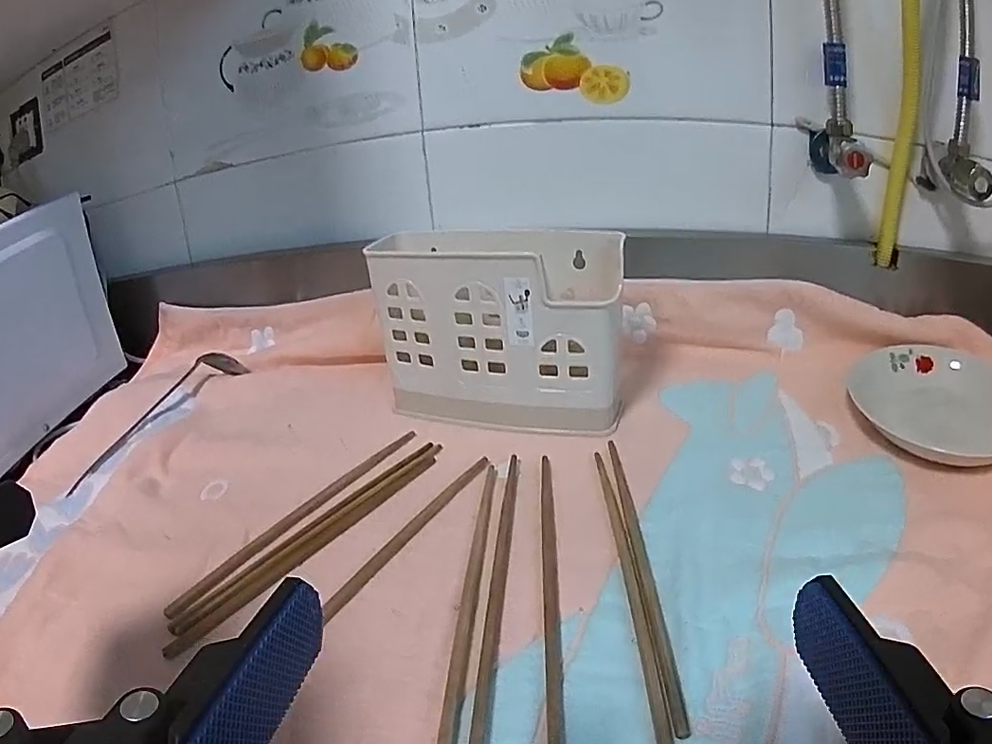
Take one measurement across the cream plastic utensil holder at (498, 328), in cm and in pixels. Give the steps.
True size ≈ 15.5 cm
Opposite edges: (489, 425), (494, 232)
Apparent size = sqrt((494 - 489)^2 + (425 - 232)^2) = 193 px
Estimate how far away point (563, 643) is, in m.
0.286
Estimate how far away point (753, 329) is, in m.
0.535
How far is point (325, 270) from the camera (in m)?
0.571
